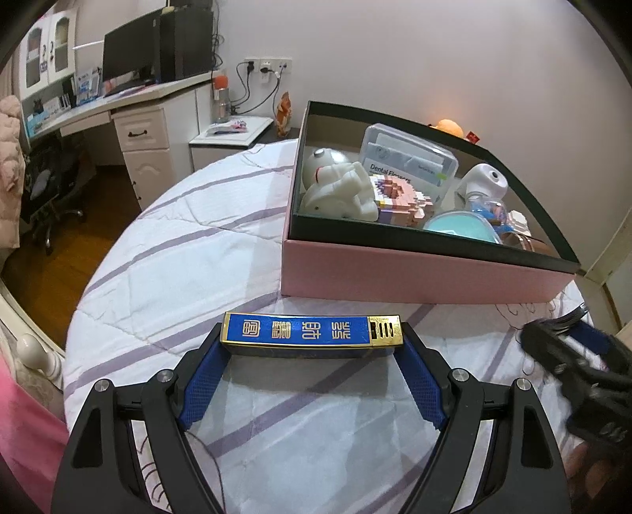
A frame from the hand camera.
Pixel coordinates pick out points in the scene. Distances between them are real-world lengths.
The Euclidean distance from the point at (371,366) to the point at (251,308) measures 7.3 cm.
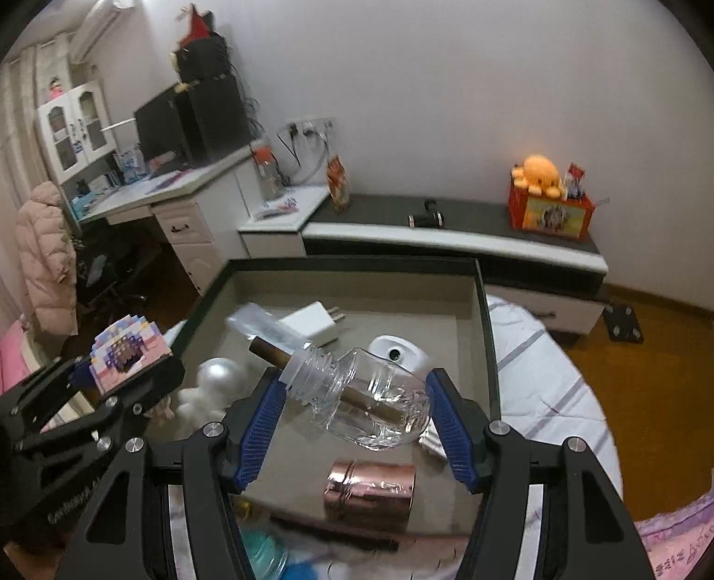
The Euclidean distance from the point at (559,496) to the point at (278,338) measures 20.7 cm.
